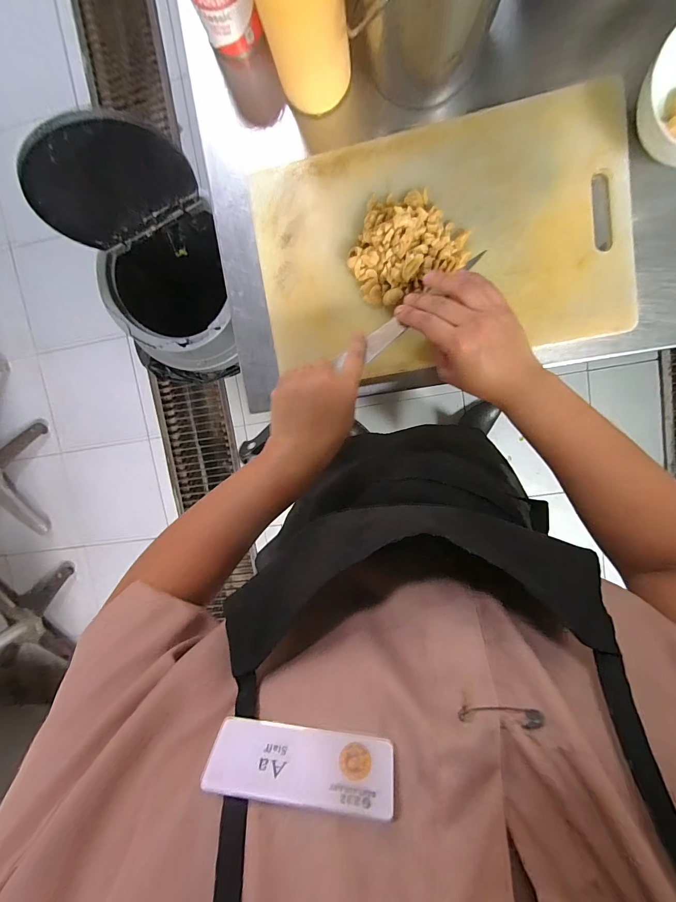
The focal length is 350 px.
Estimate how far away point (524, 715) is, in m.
0.153
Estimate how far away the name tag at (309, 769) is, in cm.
14.5
